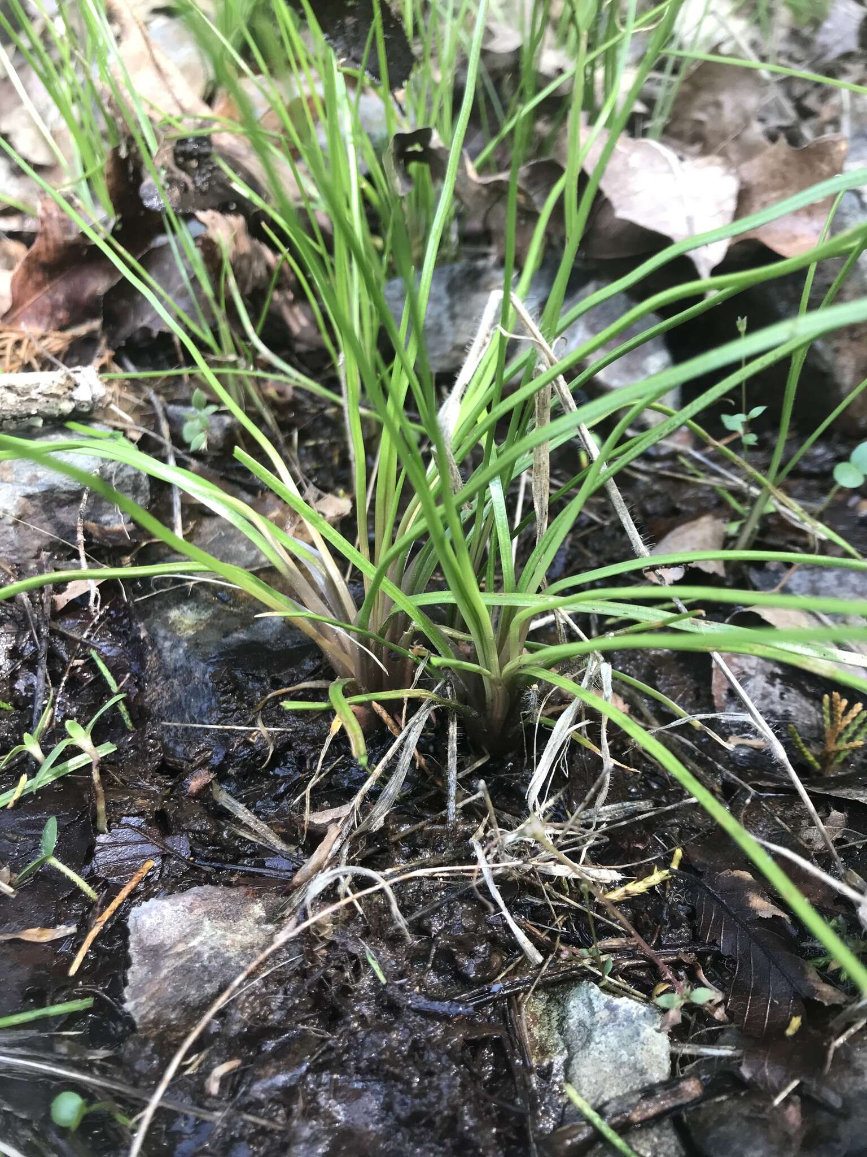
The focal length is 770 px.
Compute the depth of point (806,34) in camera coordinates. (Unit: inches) 16.7
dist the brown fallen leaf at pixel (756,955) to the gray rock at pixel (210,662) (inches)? 6.2
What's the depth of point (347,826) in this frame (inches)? 7.1
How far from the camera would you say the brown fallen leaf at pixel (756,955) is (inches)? 6.6
